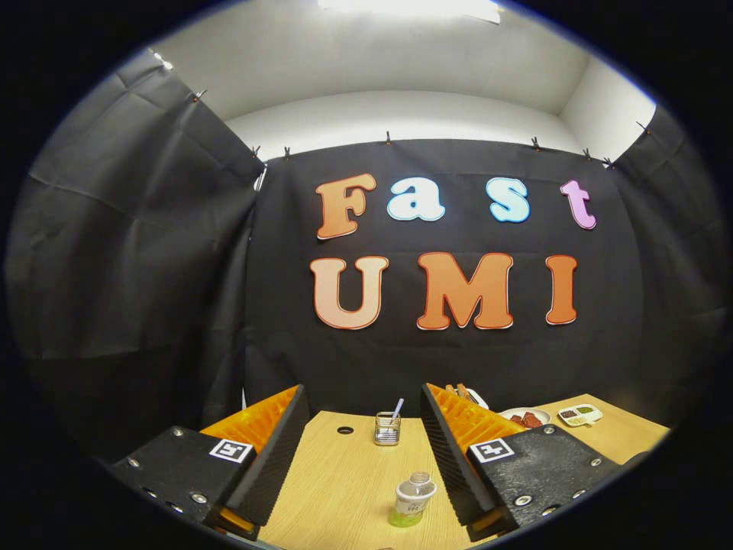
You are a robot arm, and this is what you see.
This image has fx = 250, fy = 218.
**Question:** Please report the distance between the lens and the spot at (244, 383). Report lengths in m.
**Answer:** Its depth is about 0.837 metres.

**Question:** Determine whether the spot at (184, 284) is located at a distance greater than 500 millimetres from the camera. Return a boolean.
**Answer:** true

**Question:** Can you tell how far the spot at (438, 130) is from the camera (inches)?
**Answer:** It's 43.4 inches away.

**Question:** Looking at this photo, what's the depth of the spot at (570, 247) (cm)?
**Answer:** Roughly 78.7 centimetres from the viewpoint.

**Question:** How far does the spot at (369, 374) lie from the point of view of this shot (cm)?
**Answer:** Its depth is about 82.5 centimetres.

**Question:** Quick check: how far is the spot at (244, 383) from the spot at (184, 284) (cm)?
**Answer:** That's roughly 51.6 centimetres.

